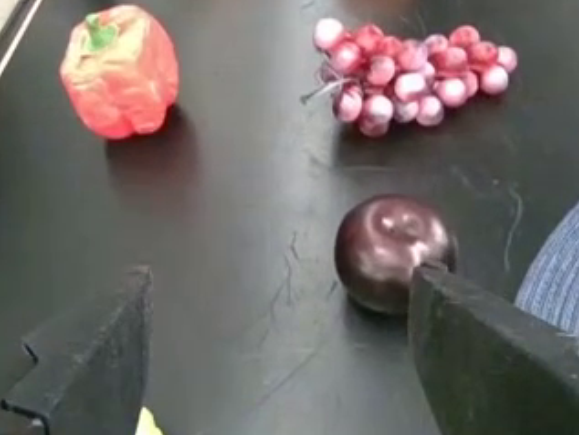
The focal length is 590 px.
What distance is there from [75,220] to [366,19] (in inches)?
10.52

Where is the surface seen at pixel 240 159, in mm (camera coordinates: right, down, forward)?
(-33, -38, 390)

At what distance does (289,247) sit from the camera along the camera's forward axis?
0.344 m

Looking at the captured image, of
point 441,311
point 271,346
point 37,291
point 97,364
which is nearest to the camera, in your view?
point 97,364

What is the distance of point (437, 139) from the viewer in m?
0.380

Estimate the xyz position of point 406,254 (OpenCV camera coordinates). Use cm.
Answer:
(5.3, 1.7, 27.9)

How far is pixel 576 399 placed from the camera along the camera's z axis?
0.214 ft

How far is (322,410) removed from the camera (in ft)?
0.942

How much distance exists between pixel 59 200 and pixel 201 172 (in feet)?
0.325

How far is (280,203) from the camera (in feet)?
1.193

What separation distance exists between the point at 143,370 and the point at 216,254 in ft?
0.826

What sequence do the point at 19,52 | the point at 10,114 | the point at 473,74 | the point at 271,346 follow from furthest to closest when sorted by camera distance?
the point at 19,52 → the point at 10,114 → the point at 473,74 → the point at 271,346

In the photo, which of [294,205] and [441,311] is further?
[294,205]

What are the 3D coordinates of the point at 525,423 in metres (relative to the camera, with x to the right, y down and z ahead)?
(0.028, 0.025, 0.074)

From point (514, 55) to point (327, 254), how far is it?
7.30 inches

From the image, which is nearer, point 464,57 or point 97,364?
point 97,364

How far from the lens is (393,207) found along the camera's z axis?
290mm

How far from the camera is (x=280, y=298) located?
1.066ft

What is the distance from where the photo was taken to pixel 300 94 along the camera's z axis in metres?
0.420

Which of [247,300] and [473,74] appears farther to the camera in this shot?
[473,74]

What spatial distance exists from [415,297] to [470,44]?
0.316m

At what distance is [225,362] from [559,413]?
25.3 centimetres

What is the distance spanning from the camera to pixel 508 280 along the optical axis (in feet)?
1.039
